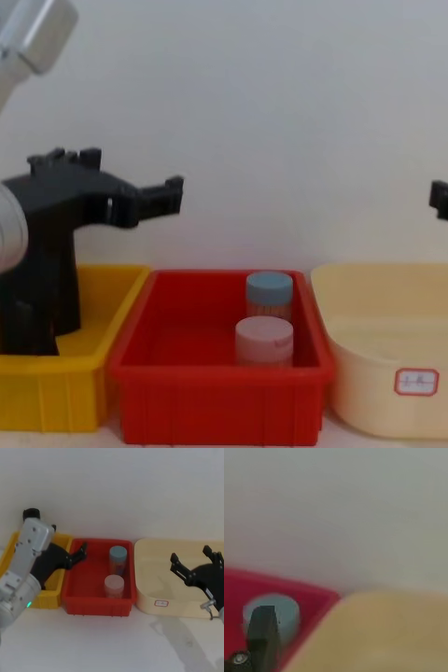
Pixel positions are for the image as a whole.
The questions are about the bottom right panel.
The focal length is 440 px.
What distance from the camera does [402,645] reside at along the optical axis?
451 millimetres

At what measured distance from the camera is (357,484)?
40.4cm

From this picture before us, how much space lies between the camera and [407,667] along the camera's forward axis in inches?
17.54

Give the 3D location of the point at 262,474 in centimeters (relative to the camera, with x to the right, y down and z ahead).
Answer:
(-7.3, -8.6, 44.2)

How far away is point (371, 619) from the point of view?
44.4 centimetres

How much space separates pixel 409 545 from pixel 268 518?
0.497ft

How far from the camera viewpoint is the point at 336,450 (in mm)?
397

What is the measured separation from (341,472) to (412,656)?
0.648ft

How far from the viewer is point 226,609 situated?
500 millimetres

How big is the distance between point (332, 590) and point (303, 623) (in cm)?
4.5

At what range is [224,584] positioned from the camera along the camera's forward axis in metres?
0.489

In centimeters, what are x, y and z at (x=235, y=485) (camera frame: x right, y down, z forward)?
(-10.4, -7.8, 46.2)

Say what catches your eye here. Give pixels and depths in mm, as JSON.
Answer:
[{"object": "beige tray", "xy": [370, 629], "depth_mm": 449}]

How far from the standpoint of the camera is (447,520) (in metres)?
0.383

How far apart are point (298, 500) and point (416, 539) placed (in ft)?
0.401
